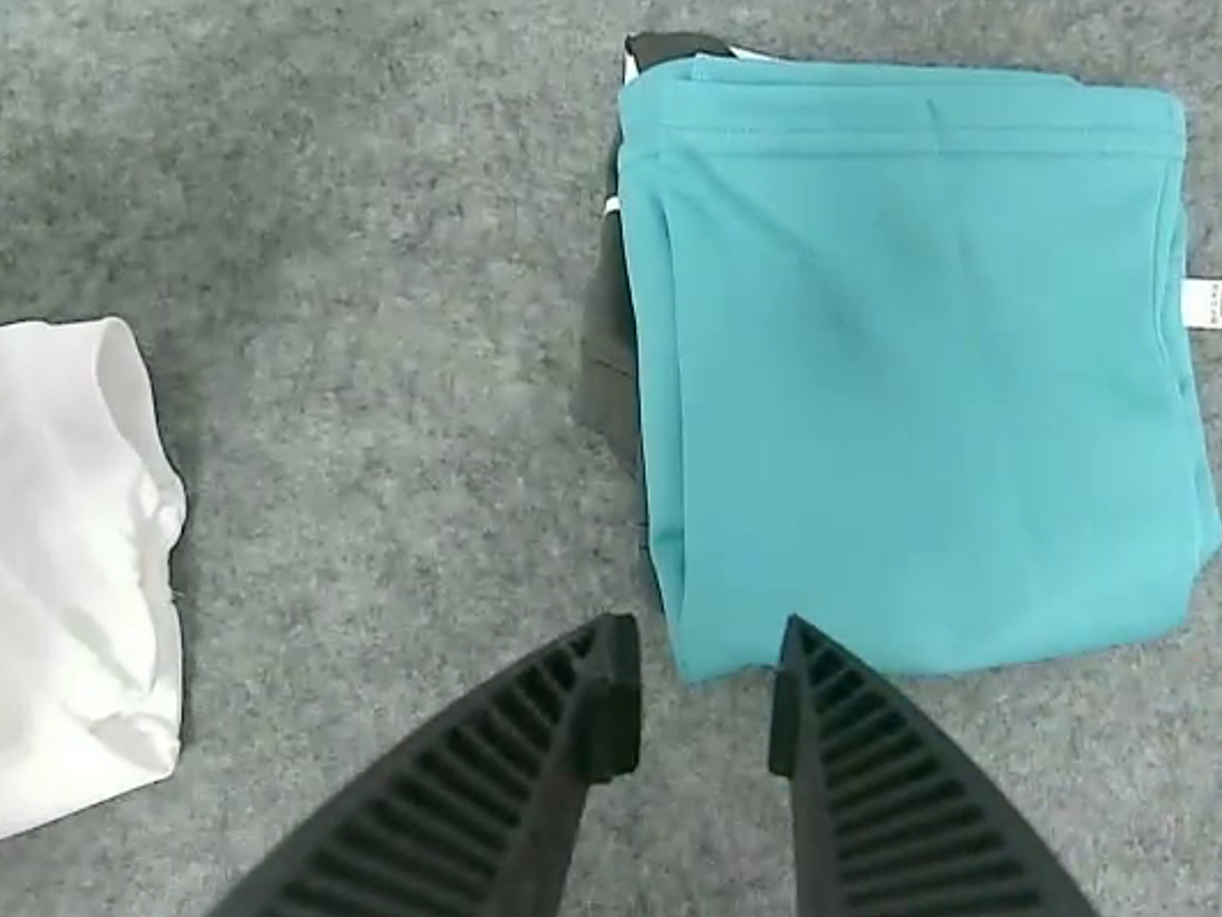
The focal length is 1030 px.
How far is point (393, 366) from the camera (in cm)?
30.4
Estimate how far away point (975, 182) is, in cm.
28.3
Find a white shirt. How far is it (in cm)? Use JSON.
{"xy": [44, 573], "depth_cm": 28.8}
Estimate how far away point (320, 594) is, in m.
0.29
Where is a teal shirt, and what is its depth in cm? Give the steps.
Location: (917, 366)
Opposite edges: (894, 65), (947, 672)
Size in the image = sqrt((947 - 894)^2 + (672 - 65)^2) = 609 px
Actual size ≈ 16.4 cm
Depth = focal length * actual size / size in the image = 1030 * 16.4 / 609 = 27.7 cm
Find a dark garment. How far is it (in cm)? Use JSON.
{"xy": [607, 366], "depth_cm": 29.5}
